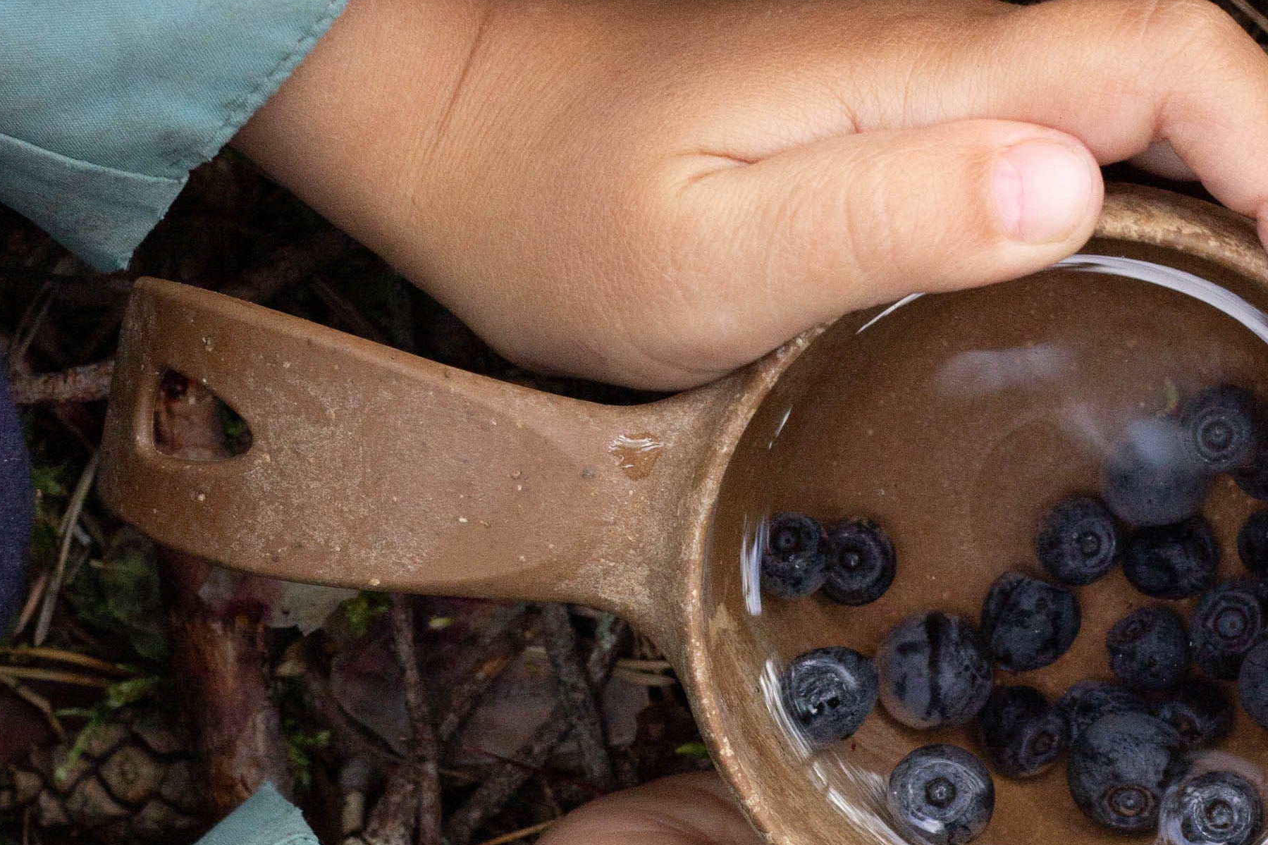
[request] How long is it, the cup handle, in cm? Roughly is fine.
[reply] I'd guess 7cm.
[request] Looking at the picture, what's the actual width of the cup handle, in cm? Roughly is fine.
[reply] I'd say 3cm.
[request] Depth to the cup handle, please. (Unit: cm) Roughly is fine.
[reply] Maybe 33cm.
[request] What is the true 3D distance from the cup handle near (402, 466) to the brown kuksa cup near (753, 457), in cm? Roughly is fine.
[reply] Somewhere around 4cm.
